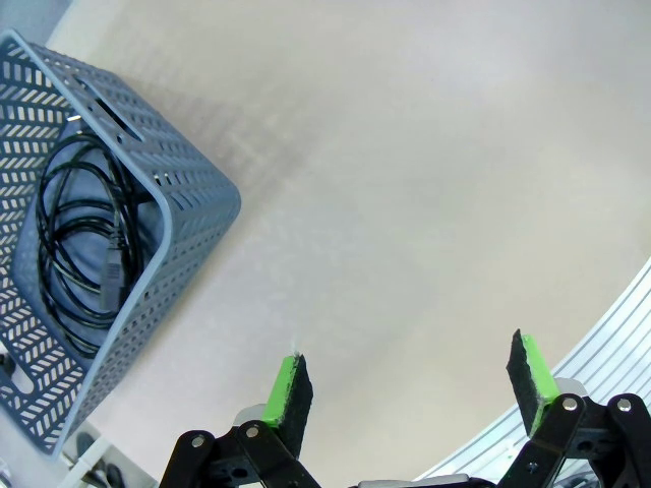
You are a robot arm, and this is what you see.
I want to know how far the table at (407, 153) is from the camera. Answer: ~26.3 cm.
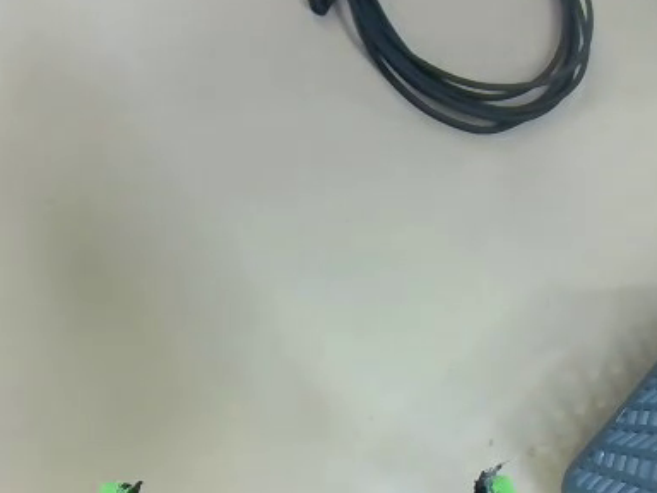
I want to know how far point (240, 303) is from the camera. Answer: ~31.2 cm.
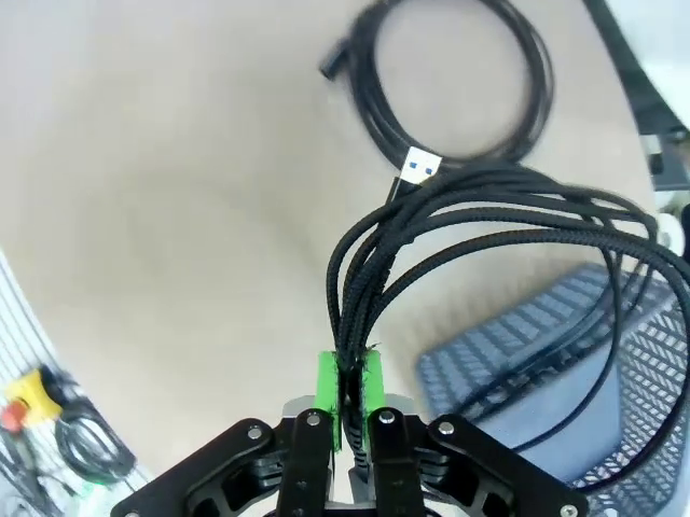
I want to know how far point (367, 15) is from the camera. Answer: ~24.0 cm.
